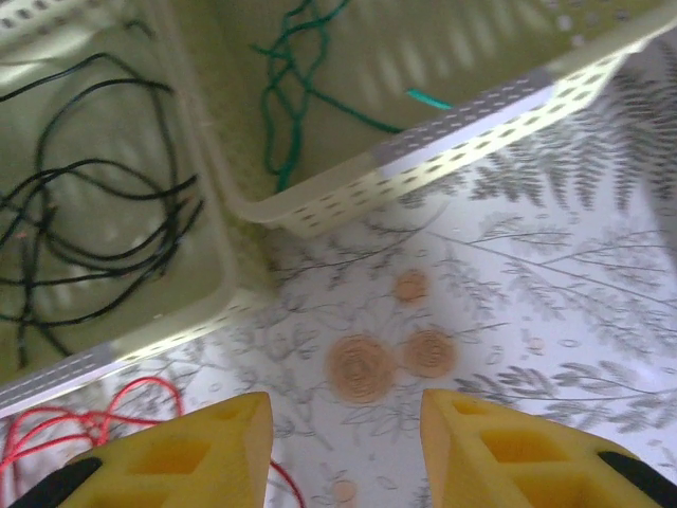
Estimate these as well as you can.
Input: After a 9cm push forward along its pointing axis, is the end effector still shy of the basket near x=515, y=66? Yes or no?
Output: Yes.
Input: In which direction and by how much should the end effector translate sideways to align with the basket near x=515, y=66?
Output: Right by 10.8cm.
